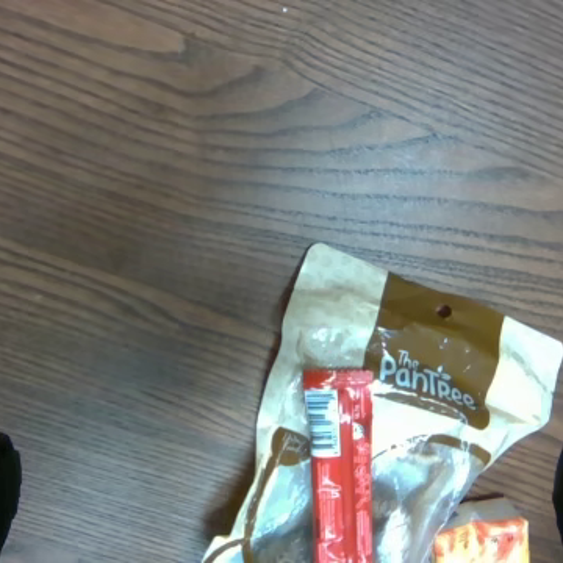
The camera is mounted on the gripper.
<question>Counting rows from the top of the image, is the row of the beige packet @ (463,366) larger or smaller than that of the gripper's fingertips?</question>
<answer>smaller</answer>
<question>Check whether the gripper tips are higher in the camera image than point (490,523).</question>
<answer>yes</answer>
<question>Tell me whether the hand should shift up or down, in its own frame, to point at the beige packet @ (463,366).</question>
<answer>down</answer>
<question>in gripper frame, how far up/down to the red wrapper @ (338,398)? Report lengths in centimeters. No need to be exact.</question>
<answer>down by 8 cm</answer>
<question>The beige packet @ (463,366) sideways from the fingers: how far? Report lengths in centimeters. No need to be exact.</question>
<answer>right by 9 cm</answer>
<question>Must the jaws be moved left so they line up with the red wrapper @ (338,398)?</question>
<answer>no</answer>
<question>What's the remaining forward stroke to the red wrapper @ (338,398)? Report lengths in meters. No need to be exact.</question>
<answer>approximately 0.12 m</answer>
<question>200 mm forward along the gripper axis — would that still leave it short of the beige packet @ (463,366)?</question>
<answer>no</answer>
